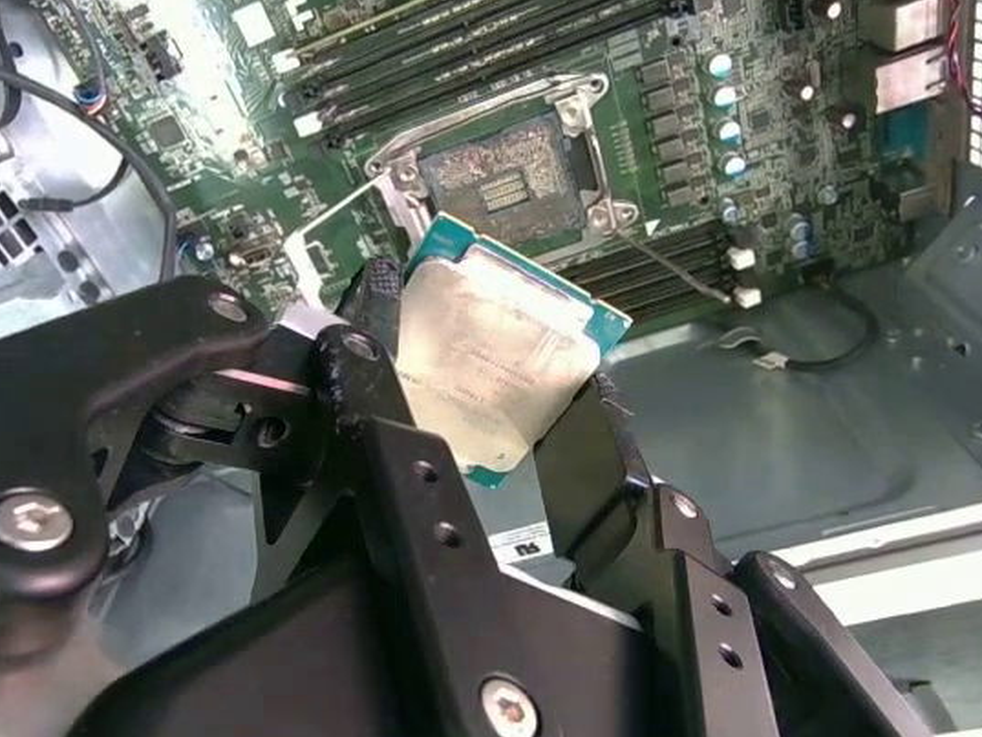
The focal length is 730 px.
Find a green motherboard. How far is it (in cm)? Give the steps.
Pixel: (591, 110)
Edge pixels: (136, 144), (920, 144)
Span in pixels = 920 - 136 = 784 px
Actual span ~ 31.5 cm
Depth = focal length * actual span / span in pixels = 730 * 31.5 / 784 = 29.3 cm
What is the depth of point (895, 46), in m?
0.25
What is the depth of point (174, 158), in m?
0.30
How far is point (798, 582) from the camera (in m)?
0.11
